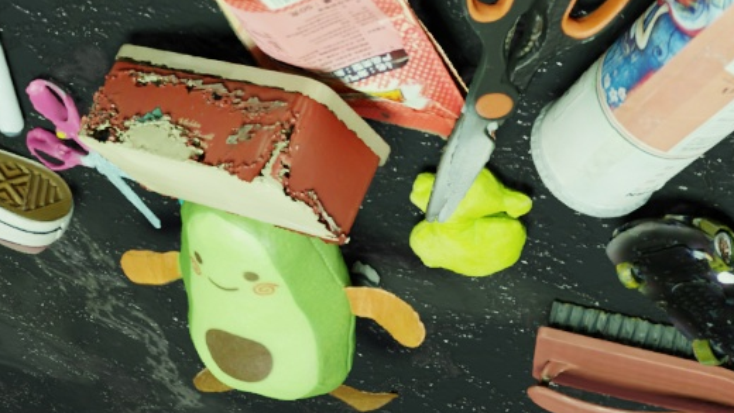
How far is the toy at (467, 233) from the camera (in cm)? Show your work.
Edge pixels: (410, 201), (533, 201)
Real size parallel to the image plane ~ 7.6 cm
Apparent size = 533 - 410 = 123 px
Focal length ~ 1300 px
Depth = focal length * real size / apparent size = 1300 * 7.6 / 123 = 80.3 cm
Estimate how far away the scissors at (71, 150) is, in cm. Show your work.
Edge pixels: (46, 79), (152, 226)
Real size parallel to the image plane ~ 12.4 cm
Apparent size = sqrt((152 - 46)**2 + (226 - 79)**2) = 181 px
Depth = focal length * real size / apparent size = 1300 * 12.4 / 181 = 89.1 cm
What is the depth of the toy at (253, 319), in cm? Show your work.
Edge pixels: (119, 261), (420, 346)
Real size parallel to the image plane ~ 20.9 cm
Apparent size = sqrt((420 - 119)**2 + (346 - 261)**2) = 313 px
Depth = focal length * real size / apparent size = 1300 * 20.9 / 313 = 86.8 cm
